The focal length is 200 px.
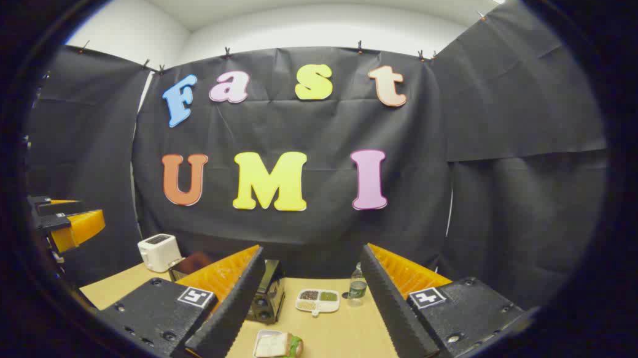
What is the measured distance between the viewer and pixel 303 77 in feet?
2.714

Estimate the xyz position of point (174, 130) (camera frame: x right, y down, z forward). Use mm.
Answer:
(-730, -269, 779)

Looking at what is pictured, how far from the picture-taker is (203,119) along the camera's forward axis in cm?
81.4

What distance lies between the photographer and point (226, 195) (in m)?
0.797

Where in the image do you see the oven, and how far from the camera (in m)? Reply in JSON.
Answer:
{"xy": [266, 297], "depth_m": 0.430}

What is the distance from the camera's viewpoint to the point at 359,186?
2.575 ft

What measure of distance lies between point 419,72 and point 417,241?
0.952m

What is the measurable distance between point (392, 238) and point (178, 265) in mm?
837

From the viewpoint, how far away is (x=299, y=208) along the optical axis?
800 millimetres

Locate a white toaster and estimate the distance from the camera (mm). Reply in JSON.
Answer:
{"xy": [159, 251], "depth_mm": 578}

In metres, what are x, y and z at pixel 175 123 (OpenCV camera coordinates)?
(-0.733, -0.316, 0.782)

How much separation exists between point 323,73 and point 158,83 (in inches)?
37.15

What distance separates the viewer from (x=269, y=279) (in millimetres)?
488

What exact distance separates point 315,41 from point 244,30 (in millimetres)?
541

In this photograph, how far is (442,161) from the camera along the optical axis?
0.776 metres

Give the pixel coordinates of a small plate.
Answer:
(268, 333)

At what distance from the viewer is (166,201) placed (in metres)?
0.761

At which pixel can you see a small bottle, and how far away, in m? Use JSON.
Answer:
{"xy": [357, 289], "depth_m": 0.547}

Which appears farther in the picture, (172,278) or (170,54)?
(170,54)

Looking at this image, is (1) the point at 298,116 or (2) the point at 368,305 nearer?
(2) the point at 368,305
